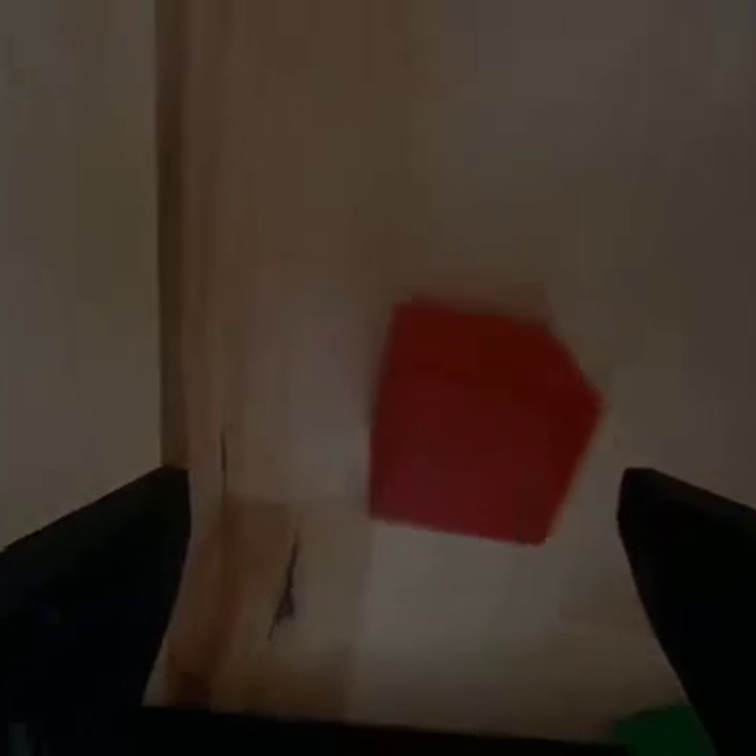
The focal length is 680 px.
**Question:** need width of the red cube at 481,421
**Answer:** 3.9 centimeters

